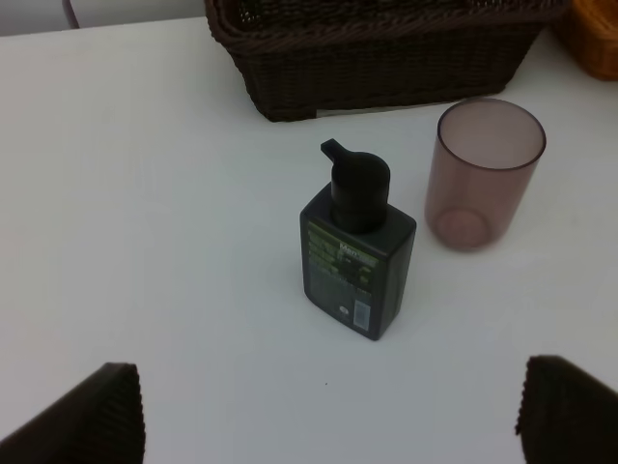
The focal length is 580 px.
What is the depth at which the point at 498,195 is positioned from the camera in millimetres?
379

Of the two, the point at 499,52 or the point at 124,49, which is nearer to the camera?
the point at 499,52

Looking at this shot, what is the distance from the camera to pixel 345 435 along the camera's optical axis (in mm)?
363

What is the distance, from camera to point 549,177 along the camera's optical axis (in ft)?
1.60

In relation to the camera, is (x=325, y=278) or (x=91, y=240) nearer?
(x=325, y=278)

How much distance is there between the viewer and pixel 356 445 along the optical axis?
1.177ft

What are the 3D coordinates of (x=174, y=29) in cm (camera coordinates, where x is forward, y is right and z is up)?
(63.4, -15.0, 22.0)

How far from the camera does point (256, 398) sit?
0.38m

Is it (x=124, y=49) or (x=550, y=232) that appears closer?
(x=550, y=232)

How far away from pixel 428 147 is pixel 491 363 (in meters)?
0.21

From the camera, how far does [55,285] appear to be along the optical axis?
43.4 centimetres

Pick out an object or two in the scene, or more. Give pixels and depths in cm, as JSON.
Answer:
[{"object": "dark green bottle", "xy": [357, 252], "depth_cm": 32.8}, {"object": "mauve cup", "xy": [482, 173], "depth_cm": 36.3}]

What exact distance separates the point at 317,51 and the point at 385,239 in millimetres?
208

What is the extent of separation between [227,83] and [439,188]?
0.27m

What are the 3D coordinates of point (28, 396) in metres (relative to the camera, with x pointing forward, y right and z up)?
(0.381, -0.184, -0.104)

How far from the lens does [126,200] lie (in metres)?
0.48

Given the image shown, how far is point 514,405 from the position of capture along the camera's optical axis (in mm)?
371

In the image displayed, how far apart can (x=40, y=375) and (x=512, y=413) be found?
30.6 centimetres
